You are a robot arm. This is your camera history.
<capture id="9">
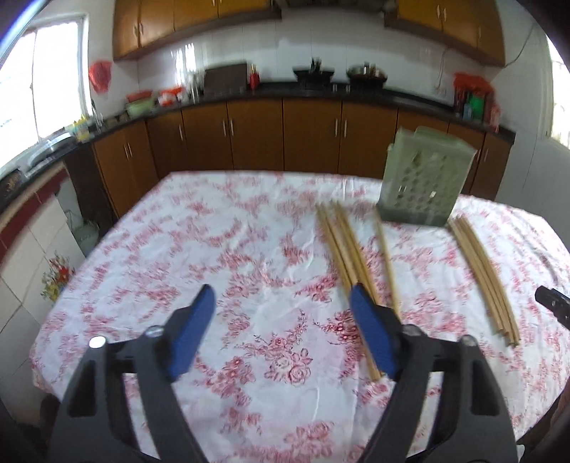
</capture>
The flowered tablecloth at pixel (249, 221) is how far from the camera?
The depth is 12.0 in.
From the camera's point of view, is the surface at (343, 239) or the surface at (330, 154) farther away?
It's the surface at (330, 154).
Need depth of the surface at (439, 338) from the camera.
Around 6.0 in.
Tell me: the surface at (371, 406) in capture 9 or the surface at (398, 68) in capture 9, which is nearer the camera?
the surface at (371, 406) in capture 9
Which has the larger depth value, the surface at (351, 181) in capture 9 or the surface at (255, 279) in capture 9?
I think the surface at (351, 181) in capture 9.
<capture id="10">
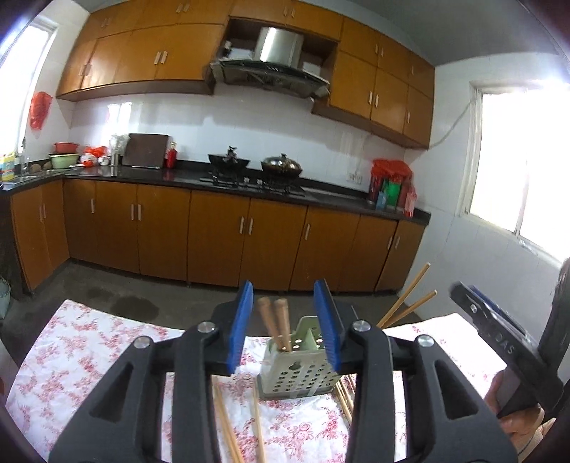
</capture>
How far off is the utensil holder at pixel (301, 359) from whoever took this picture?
The camera is 9.0 in from the utensil holder at pixel (301, 359).
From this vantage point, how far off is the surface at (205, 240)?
I'd estimate 51.2 in.
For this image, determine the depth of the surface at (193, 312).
47.3 in or so.
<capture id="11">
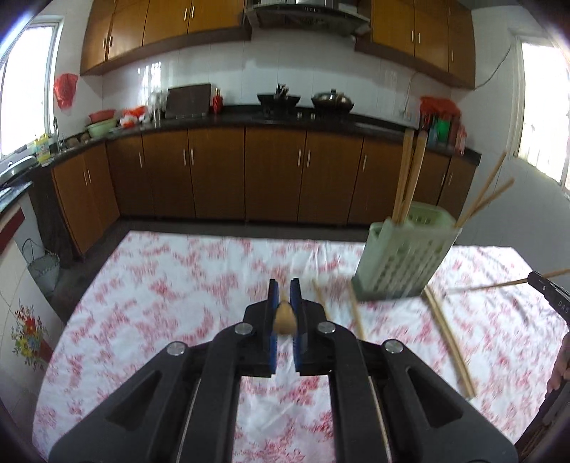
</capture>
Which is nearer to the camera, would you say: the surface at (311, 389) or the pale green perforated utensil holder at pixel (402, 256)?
Should be the surface at (311, 389).
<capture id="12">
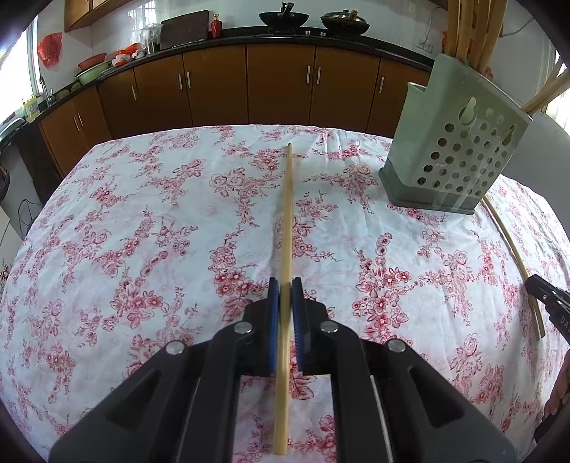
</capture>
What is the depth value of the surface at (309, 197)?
Around 6.9 in.
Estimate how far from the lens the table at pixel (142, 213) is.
It's 6.2 in away.
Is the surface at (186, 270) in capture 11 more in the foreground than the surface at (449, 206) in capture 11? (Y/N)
Y
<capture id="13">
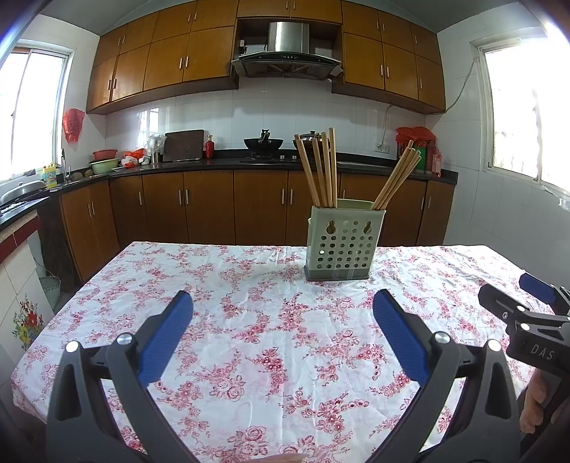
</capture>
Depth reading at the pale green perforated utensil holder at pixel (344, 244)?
Approximately 14.2 in.
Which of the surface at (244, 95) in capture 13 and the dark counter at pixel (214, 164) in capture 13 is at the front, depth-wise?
The nearer one is the dark counter at pixel (214, 164) in capture 13.
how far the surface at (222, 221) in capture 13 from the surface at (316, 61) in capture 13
It's about 54.3 in.
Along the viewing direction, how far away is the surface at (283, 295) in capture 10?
I'd say 61.7 in.
